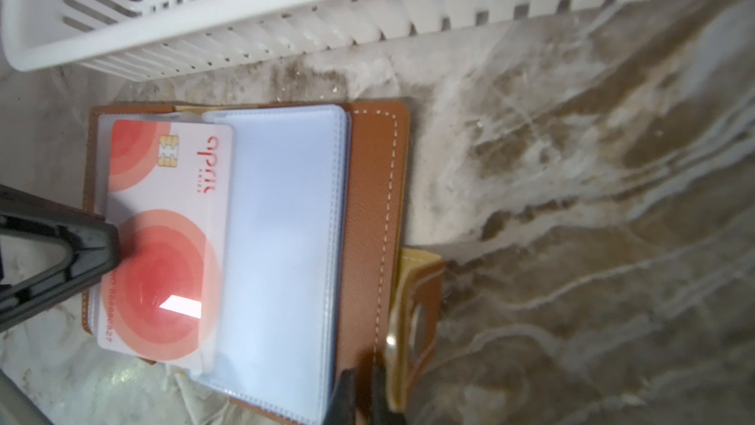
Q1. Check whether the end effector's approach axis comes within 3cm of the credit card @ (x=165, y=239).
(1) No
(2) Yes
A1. 1

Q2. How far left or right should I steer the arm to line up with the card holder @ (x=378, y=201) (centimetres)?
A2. Right 0.6cm

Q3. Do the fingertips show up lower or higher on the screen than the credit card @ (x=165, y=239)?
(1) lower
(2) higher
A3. 1

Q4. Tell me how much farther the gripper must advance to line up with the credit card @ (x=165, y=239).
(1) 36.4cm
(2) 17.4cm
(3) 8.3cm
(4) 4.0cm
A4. 4

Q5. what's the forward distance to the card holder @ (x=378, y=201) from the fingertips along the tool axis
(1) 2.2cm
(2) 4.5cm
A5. 1

